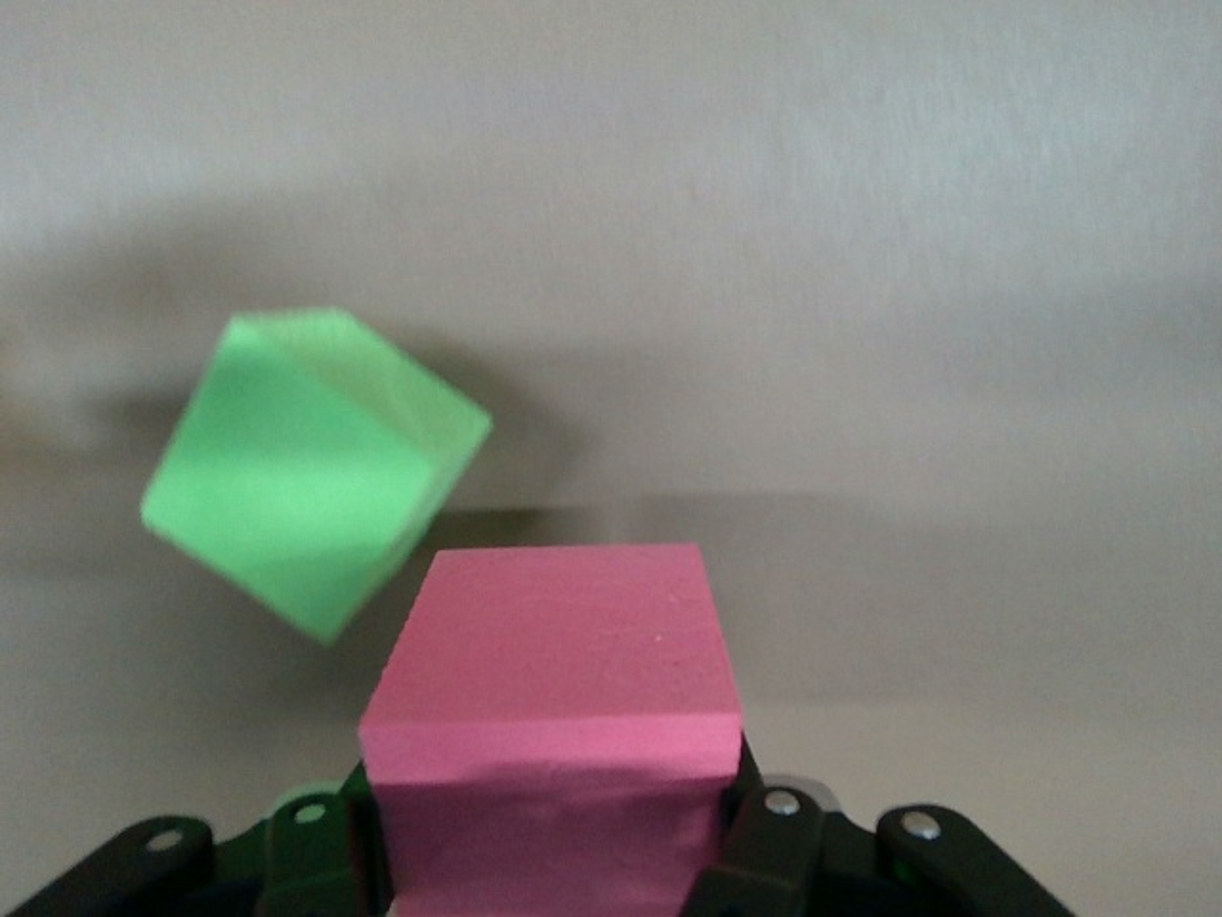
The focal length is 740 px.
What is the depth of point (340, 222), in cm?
22.2
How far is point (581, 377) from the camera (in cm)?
23.0
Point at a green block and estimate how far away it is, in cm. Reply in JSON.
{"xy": [316, 457], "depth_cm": 17.9}
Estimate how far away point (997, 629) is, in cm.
24.3
